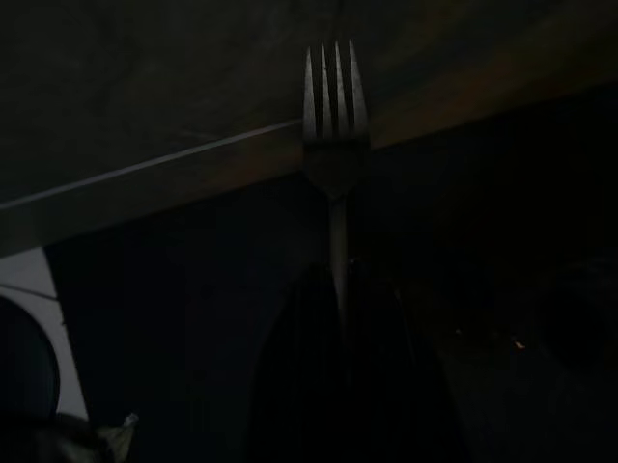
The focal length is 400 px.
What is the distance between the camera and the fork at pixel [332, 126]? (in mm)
About 130 mm
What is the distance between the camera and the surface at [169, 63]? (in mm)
About 216 mm
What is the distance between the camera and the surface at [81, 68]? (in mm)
About 200 mm
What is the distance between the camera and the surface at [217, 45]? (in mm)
About 210 mm
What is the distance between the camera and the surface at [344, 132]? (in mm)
About 127 mm
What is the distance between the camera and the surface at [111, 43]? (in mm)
About 187 mm
